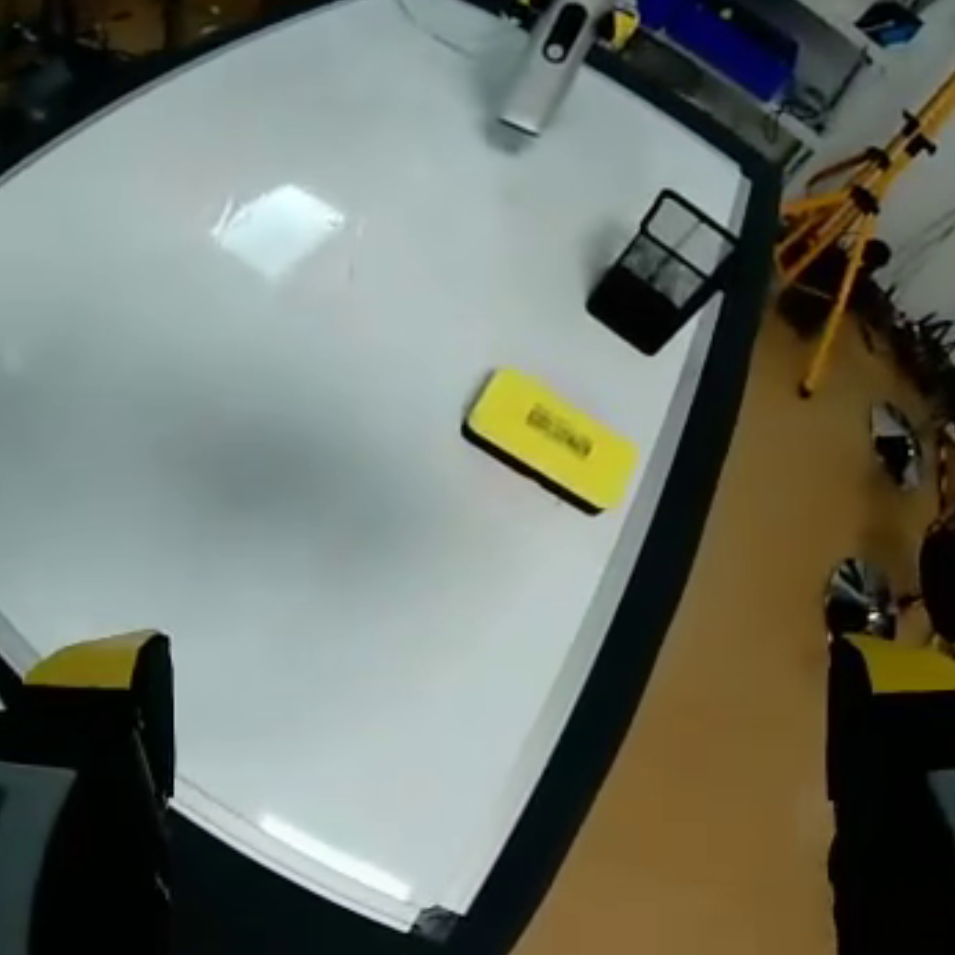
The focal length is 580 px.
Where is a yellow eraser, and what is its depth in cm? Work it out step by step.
Location: (520, 420)
Edge pixels: (481, 396), (626, 487)
Apparent span = sqrt((626 - 481)**2 + (487 - 396)**2) = 171 px
Physical span ~ 11.0 cm
Distance from the camera = focal length * physical span / apparent span = 580 * 11.0 / 171 = 37.3 cm
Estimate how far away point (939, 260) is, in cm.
206.3
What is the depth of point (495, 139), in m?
0.548
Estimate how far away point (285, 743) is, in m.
0.245
